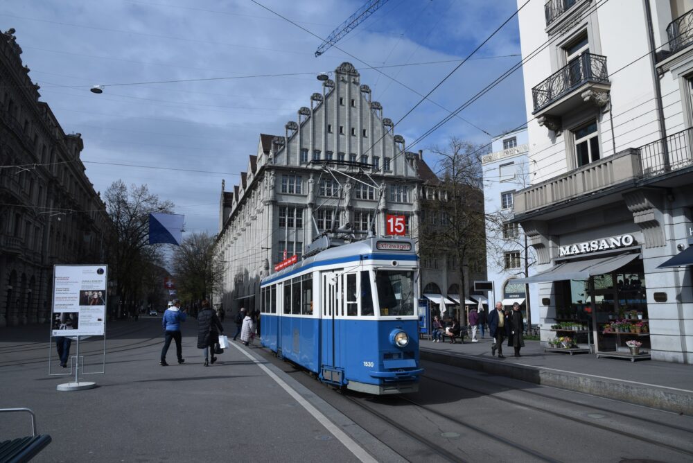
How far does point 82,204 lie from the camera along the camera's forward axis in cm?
6694

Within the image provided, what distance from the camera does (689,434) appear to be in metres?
7.07

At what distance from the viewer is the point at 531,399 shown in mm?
9805

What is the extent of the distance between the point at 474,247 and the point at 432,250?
250 centimetres

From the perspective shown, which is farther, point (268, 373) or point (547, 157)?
point (547, 157)

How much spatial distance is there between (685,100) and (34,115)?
45559 millimetres

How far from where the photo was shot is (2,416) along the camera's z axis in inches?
289

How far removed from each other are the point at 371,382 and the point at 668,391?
5.17m

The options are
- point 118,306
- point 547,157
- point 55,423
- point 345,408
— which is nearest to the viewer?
point 55,423

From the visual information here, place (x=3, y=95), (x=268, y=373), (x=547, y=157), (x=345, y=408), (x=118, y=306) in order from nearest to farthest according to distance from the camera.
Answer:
(x=345, y=408)
(x=268, y=373)
(x=547, y=157)
(x=3, y=95)
(x=118, y=306)

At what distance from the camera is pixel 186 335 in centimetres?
2964

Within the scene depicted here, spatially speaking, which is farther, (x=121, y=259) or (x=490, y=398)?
(x=121, y=259)

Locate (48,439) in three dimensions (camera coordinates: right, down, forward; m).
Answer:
(-2.68, 1.87, 4.63)

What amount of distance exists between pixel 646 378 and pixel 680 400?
7.87ft

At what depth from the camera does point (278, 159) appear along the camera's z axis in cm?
5375

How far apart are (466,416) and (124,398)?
5814mm

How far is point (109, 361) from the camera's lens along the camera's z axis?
14.9 m

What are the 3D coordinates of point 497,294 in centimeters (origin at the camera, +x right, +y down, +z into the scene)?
(1191, 501, 4062)

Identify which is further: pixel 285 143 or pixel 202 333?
pixel 285 143

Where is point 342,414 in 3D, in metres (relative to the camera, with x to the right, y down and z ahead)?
(-0.06, 2.80, 7.88)

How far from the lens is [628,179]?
1474cm

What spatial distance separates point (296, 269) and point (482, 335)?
20.0 m

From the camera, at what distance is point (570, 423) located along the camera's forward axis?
770cm
